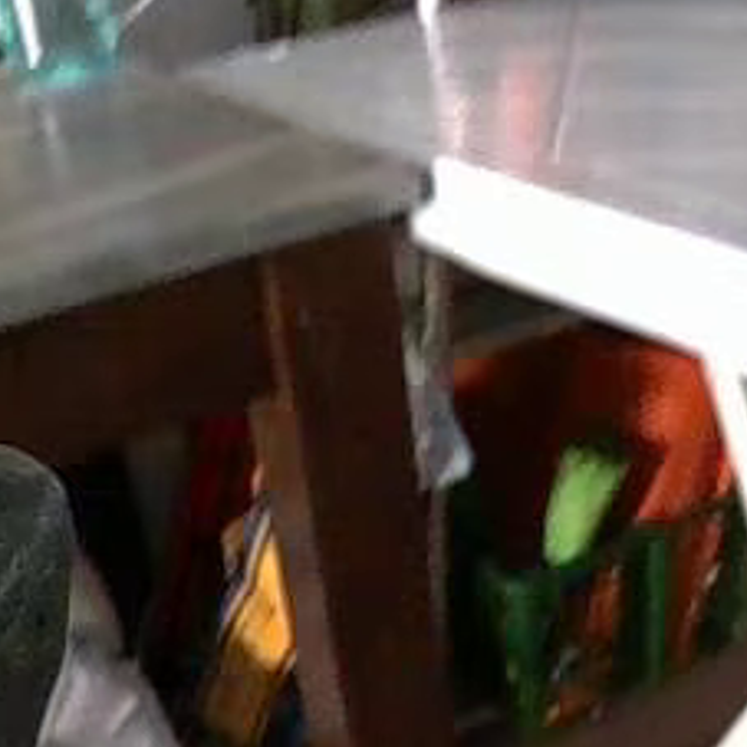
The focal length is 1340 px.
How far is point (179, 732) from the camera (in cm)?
115.8
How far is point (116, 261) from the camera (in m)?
0.536
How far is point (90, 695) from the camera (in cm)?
99.3
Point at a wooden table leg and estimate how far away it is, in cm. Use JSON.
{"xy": [330, 432], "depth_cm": 63.9}
